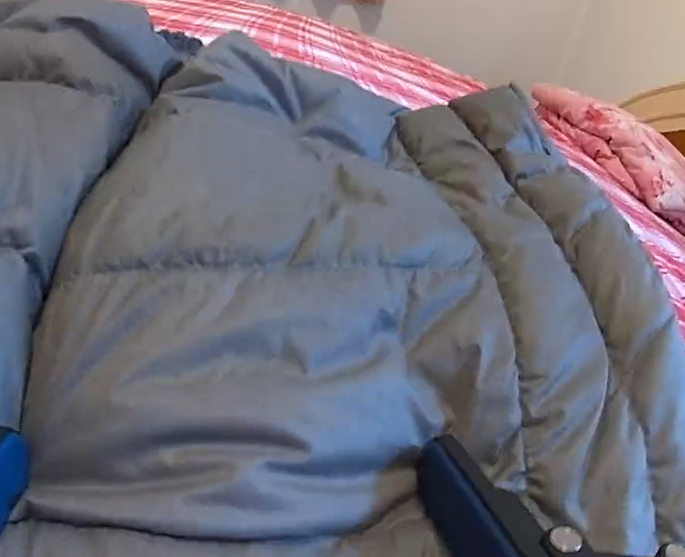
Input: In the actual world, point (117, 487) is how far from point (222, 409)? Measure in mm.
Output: Around 27mm.
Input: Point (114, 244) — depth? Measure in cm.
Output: Looks like 10.5cm.
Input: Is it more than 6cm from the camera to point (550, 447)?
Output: Yes
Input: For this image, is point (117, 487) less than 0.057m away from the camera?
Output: No
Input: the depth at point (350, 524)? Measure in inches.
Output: Around 3.6in.
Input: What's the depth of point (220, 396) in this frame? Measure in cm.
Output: It's roughly 9.2cm from the lens.
